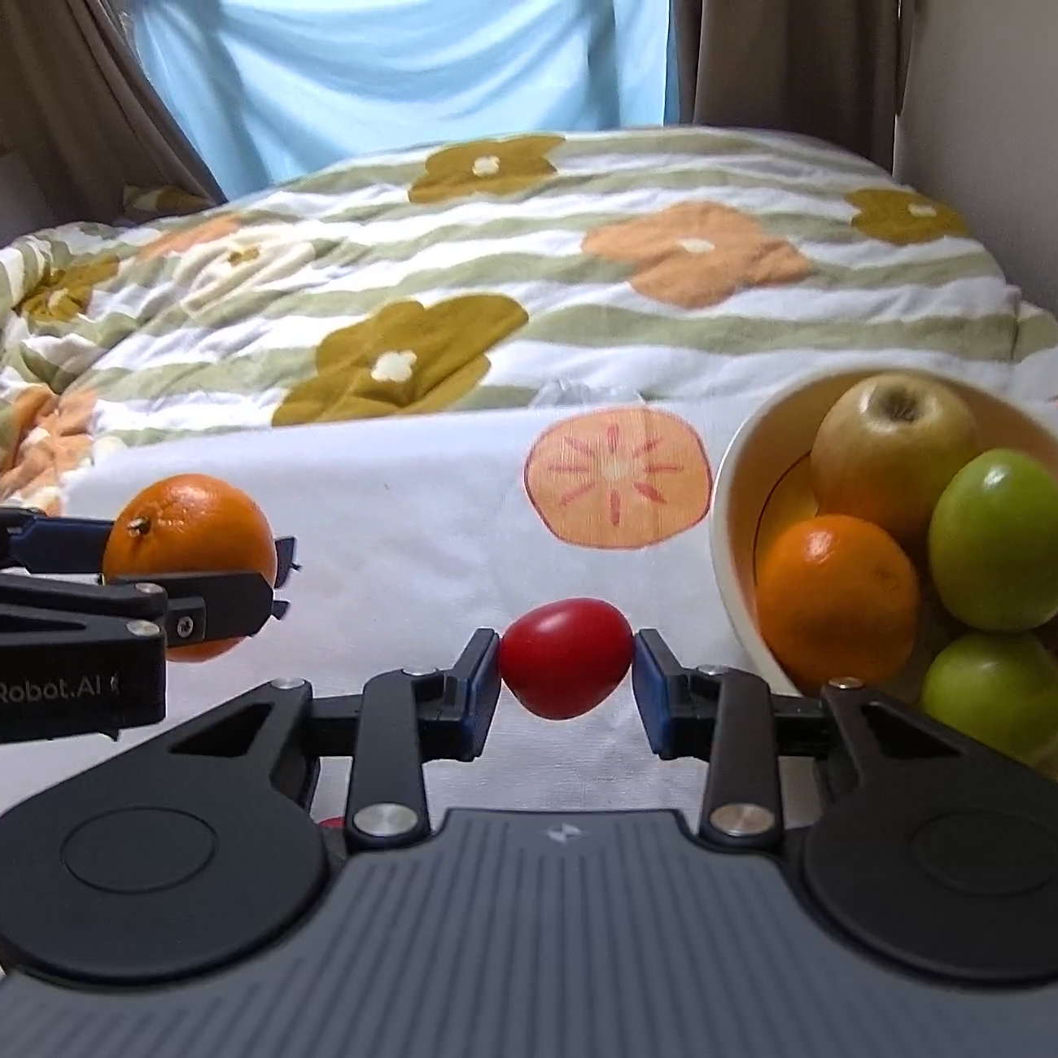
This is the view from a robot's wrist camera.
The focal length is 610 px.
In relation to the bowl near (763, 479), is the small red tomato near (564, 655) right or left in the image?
left

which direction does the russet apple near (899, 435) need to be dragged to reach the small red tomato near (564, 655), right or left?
left

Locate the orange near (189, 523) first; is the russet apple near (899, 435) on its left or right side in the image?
right

